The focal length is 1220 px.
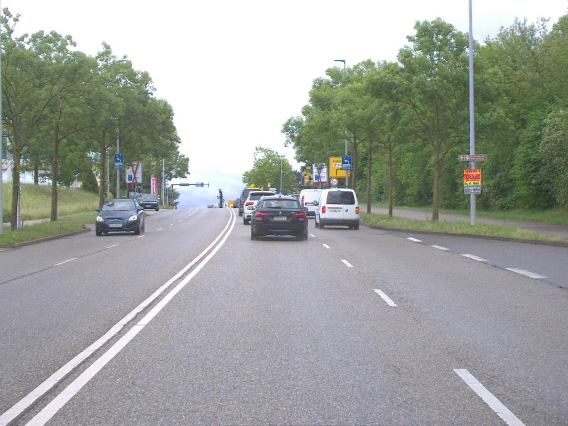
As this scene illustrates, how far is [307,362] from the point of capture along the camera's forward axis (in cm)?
1099

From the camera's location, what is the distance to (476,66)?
46.3 metres

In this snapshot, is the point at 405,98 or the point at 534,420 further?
the point at 405,98

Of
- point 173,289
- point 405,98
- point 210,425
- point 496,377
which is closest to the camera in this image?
point 210,425

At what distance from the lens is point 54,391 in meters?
9.29

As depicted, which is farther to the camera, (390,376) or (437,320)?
(437,320)

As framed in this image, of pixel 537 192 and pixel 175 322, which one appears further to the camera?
pixel 537 192

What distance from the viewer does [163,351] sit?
11.6 m

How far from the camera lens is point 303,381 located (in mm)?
9789

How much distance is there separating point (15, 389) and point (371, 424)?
3095 mm

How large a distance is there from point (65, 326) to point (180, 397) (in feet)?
17.6

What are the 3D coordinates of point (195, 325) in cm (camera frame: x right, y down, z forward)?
(-100, 127, 1382)

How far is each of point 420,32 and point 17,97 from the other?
625 inches

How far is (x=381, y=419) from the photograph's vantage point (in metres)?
8.25

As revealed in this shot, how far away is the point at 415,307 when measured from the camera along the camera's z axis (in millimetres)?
16180

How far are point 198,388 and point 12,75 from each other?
34.3 metres

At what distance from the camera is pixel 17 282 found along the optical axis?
853 inches

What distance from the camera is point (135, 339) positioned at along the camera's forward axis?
12490mm

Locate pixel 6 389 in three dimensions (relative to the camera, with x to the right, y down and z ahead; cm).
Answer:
(-219, 138, 960)

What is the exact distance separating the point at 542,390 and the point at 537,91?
51118mm

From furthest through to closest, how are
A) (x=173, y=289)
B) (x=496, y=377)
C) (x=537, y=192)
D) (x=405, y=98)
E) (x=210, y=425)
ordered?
(x=537, y=192) → (x=405, y=98) → (x=173, y=289) → (x=496, y=377) → (x=210, y=425)

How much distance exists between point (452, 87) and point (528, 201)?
52.4 feet

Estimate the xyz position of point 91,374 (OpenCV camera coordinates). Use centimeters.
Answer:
(-159, 133, 1007)
